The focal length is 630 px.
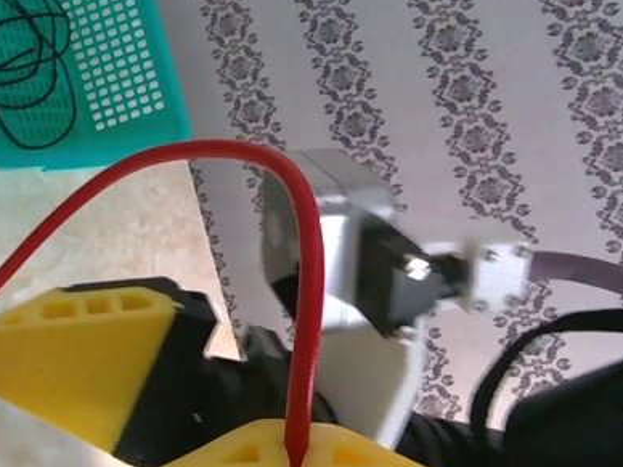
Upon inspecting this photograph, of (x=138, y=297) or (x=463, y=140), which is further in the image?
(x=463, y=140)

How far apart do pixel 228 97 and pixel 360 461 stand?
798mm

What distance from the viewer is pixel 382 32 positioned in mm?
747

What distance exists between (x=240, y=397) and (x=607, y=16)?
2.032 ft

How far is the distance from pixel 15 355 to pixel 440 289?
12.4cm

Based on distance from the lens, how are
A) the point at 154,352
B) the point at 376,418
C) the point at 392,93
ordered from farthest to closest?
1. the point at 392,93
2. the point at 154,352
3. the point at 376,418

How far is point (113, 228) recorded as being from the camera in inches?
25.38

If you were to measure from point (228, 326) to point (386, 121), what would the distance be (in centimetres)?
32.1

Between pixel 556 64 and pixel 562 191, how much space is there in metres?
0.135

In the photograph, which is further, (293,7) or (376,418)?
(293,7)

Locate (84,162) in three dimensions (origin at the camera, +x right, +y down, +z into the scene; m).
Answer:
(-0.175, -0.054, 0.480)

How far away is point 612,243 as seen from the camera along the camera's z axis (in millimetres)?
677

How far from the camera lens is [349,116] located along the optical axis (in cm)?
77.8

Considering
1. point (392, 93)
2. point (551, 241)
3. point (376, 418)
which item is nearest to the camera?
point (376, 418)

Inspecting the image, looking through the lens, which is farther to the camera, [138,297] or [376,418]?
[138,297]

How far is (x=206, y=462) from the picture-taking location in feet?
0.255

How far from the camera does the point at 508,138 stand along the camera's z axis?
0.707 m

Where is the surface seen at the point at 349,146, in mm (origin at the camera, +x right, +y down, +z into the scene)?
(46, -107, 783)

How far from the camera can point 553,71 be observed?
0.679m

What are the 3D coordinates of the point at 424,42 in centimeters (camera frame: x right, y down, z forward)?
(13.0, -22.0, 72.9)

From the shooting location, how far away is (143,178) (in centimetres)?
71.0

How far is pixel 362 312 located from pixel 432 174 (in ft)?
1.993

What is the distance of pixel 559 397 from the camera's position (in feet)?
0.632
